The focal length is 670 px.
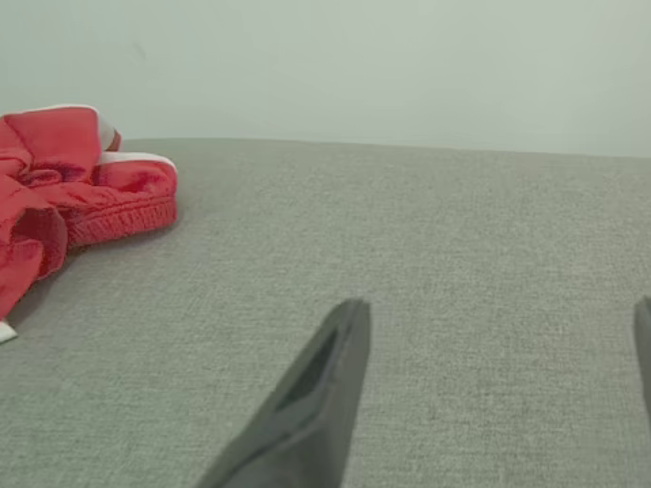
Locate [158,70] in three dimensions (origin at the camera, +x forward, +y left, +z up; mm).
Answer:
(708, 156, 167)

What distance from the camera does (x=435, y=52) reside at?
2.065 ft

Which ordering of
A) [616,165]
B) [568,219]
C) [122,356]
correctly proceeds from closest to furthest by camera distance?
[122,356], [568,219], [616,165]

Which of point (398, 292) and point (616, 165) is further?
point (616, 165)

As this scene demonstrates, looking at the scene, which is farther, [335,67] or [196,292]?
[335,67]

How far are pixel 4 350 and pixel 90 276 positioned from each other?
0.057 metres

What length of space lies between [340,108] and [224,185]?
26.2 cm

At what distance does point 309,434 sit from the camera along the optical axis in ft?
0.273

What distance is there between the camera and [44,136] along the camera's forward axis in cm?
40.3

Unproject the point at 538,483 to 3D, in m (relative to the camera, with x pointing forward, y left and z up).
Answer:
(0.208, -0.070, -0.081)

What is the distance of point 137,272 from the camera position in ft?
1.173

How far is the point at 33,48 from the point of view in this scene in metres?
0.731

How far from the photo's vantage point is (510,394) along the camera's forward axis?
242 millimetres

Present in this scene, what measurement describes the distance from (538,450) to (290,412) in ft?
0.531

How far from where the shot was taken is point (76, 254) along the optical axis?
38.1cm

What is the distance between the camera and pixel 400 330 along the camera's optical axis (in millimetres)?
284

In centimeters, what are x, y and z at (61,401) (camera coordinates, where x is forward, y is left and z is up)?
(28.1, 10.0, -6.2)

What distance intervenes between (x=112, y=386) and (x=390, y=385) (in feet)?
0.363

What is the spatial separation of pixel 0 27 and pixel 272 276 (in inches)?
20.93

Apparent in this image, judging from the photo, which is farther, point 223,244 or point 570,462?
point 223,244

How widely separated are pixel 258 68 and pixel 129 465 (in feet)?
1.636

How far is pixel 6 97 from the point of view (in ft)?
2.506

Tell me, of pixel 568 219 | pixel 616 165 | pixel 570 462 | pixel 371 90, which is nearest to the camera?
pixel 570 462
